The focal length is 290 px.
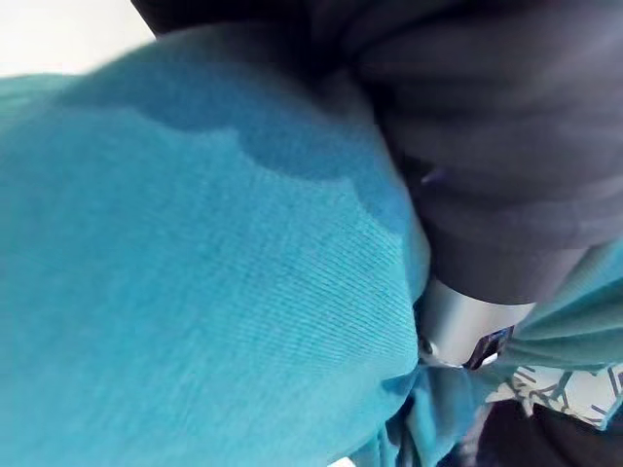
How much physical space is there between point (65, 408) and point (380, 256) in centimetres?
5.8

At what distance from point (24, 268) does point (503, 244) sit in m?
0.085

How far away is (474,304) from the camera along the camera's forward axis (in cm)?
7.4

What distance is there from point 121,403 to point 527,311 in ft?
0.298

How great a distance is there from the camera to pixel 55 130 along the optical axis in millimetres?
47

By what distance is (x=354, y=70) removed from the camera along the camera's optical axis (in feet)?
0.198

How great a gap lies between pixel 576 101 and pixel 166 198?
65mm

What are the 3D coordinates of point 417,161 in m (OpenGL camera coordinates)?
(0.021, 0.017, -0.062)

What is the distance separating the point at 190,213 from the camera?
0.049 m

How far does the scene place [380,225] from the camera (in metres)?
0.060

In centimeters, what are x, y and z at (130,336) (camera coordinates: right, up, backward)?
(-3.0, -1.5, -4.7)

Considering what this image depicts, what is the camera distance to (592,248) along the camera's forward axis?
73 mm

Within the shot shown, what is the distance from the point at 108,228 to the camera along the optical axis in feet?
0.151

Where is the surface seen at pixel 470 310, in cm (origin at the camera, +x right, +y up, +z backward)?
(3.9, -1.7, -7.5)

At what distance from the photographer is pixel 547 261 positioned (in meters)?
0.066

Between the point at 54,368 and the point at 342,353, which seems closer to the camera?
the point at 54,368

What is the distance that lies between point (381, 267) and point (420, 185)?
2.0cm

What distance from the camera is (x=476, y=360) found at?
0.088m

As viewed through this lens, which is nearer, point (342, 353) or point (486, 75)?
point (486, 75)
